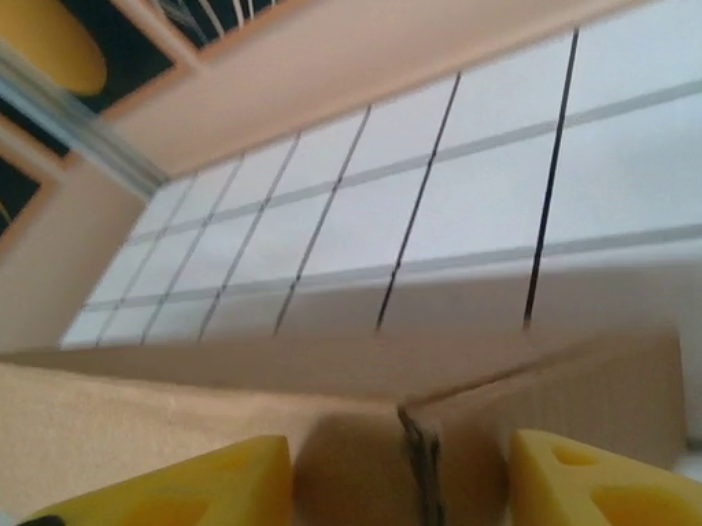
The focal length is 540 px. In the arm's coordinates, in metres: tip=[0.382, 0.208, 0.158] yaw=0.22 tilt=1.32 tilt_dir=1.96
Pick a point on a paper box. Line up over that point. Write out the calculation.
Paper box: pixel (154, 408)
Spot straight below the gripper: (398, 462)
Offset right in the image ≈ -0.059 m
Offset up in the image ≈ 0.024 m
Image right, in the arm's axes = (cos(yaw), sin(yaw)) = (cos(0.22), sin(0.22)) = (0.976, 0.218)
Image up, in the arm's axes = (-sin(yaw), cos(yaw)) = (-0.218, 0.976)
Move = offset right × image right + offset up × image up = -0.059 × (0.976, 0.218) + 0.024 × (-0.218, 0.976) = (-0.063, 0.011) m
Target = tip + move = (0.382, 0.208) + (-0.063, 0.011) = (0.319, 0.219) m
Distance to move = √((-0.063)² + 0.011²) = 0.064 m
Lined up before moving (within 0.02 m)? 0.064 ≥ 0.02, so no
